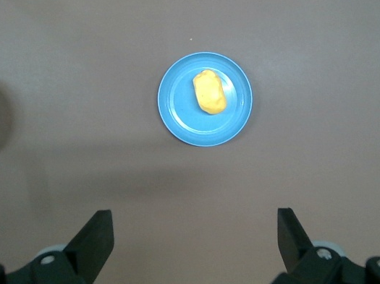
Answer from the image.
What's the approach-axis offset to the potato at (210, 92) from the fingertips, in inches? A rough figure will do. approx. 16 in
